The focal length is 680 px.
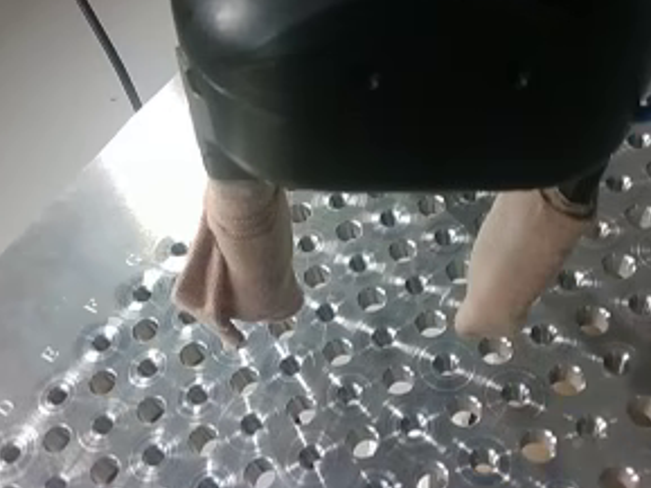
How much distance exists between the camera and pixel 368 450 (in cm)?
17.8

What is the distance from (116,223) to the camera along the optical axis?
24.7cm

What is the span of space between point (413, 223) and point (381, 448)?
0.075 meters

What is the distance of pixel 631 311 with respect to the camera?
0.612 ft

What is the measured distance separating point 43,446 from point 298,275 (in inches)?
3.49

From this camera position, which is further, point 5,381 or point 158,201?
point 158,201

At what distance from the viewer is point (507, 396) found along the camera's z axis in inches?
7.06

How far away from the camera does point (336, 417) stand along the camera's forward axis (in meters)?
0.186

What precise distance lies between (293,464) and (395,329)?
4.8cm

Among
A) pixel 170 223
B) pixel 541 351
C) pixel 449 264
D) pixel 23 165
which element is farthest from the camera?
pixel 23 165

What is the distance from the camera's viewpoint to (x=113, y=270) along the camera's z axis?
234 millimetres

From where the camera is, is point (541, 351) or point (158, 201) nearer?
point (541, 351)

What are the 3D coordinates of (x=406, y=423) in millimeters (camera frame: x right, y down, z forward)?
(22, 48, 181)

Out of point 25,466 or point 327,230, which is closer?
point 25,466

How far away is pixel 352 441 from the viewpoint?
0.593ft

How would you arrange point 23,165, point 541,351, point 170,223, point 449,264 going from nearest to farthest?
point 541,351, point 449,264, point 170,223, point 23,165

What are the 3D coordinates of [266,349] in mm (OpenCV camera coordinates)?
(-17, 31, 203)

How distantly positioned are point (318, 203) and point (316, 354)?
2.26 inches

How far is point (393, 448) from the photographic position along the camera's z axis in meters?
0.177

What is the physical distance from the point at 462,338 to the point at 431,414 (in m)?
0.025

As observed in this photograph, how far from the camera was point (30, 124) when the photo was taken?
4.671 feet

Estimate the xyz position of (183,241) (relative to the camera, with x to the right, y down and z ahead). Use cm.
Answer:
(-4.8, -0.1, 23.5)

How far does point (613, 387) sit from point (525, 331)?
27 millimetres
